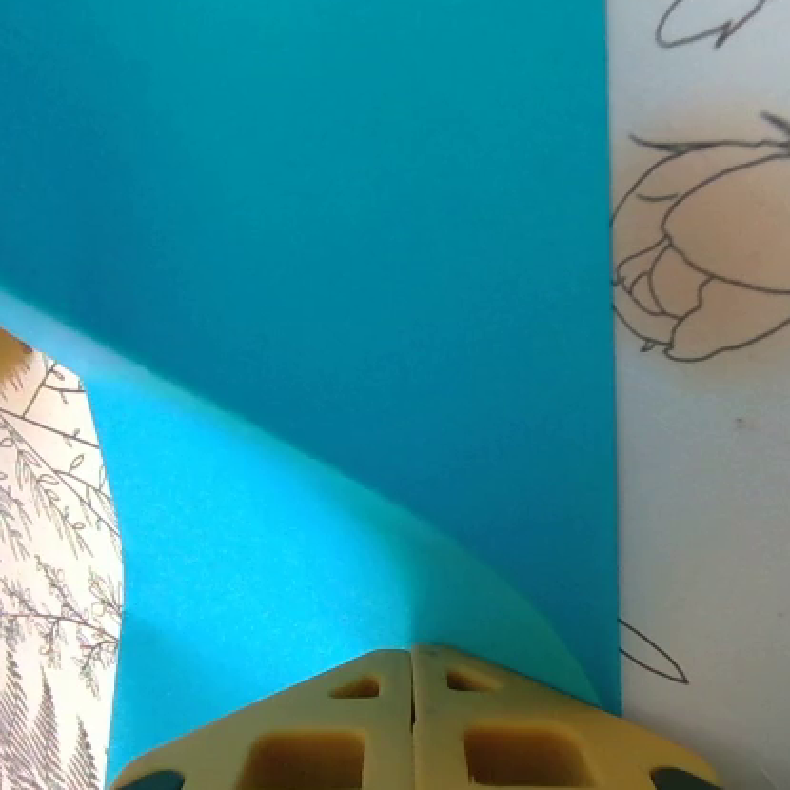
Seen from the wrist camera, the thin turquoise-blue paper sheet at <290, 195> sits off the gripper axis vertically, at 2.3 inches up.
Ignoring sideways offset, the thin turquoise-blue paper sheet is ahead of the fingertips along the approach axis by 0.5 inches.
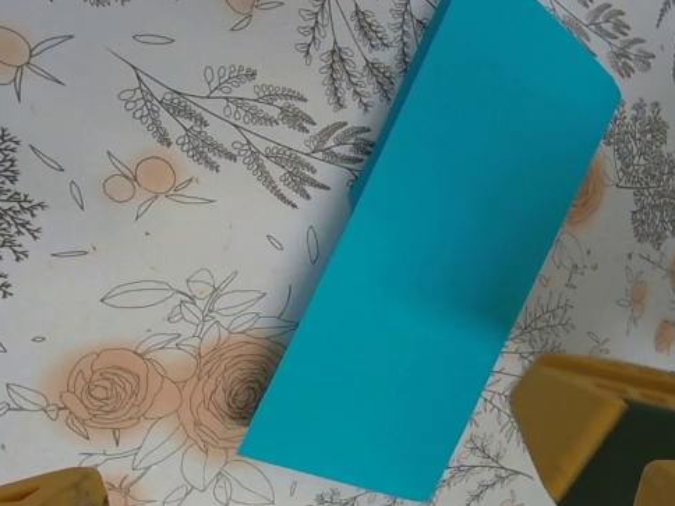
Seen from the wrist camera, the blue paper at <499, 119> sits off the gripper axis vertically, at 1.6 inches up.
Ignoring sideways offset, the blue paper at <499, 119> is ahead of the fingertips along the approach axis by 5.9 inches.
